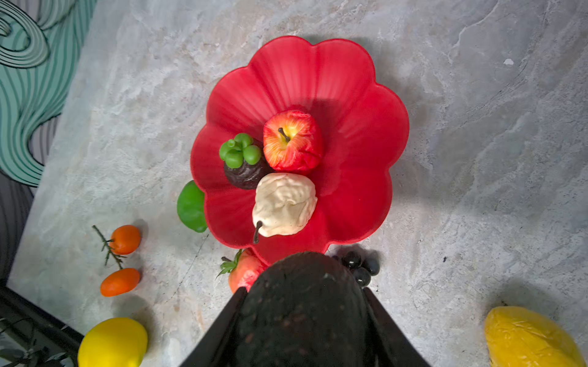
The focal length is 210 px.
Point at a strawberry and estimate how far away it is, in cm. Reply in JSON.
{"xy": [246, 268], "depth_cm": 22.4}
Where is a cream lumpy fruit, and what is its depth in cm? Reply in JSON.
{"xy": [286, 199], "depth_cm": 20.0}
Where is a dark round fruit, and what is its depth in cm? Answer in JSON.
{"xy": [362, 277], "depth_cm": 20.9}
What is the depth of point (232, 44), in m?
0.345
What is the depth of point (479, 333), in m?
0.197
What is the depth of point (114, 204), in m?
0.367
